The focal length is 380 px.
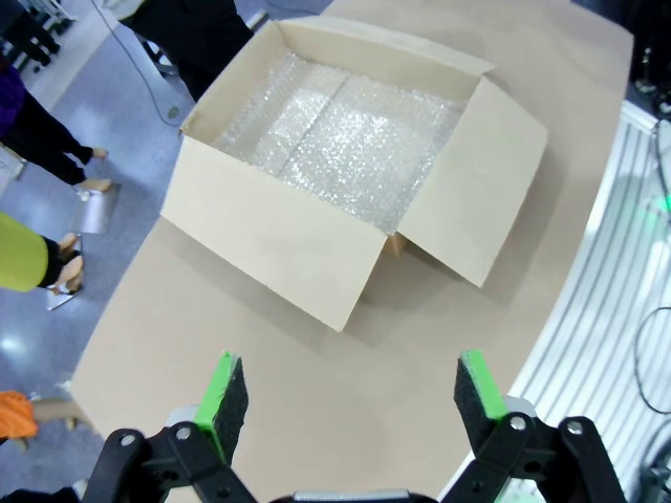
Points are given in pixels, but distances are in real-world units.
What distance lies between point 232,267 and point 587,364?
0.599m

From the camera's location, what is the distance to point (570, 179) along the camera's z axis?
477 mm

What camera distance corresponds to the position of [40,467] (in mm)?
1501

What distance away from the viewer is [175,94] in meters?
1.985

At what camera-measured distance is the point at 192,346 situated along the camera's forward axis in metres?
0.532

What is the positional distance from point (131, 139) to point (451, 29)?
2010 mm

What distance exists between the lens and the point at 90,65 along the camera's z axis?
2433 mm

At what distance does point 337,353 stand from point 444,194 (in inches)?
9.53

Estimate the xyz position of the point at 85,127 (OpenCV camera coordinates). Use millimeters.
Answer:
(-1759, -915, 2165)

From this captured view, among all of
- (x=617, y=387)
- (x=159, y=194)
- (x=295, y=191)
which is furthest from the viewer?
(x=159, y=194)

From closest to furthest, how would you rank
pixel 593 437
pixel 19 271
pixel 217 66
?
pixel 593 437 → pixel 217 66 → pixel 19 271

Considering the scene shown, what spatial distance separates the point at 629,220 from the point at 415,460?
581 millimetres

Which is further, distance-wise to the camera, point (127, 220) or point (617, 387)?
point (127, 220)

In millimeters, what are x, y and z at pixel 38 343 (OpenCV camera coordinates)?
(-1768, 512, 1732)

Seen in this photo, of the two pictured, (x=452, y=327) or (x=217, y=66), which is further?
(x=217, y=66)

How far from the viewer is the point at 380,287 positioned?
49.8cm

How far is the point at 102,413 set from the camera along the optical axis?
1.750ft

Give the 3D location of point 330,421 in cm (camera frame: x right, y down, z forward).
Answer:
(-0.6, 21.4, 46.3)

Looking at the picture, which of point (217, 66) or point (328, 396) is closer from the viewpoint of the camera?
point (328, 396)

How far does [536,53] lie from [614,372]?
57.5 centimetres

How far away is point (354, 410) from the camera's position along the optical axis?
461mm

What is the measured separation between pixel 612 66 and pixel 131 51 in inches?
117.66

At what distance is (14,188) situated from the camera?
89.25 inches
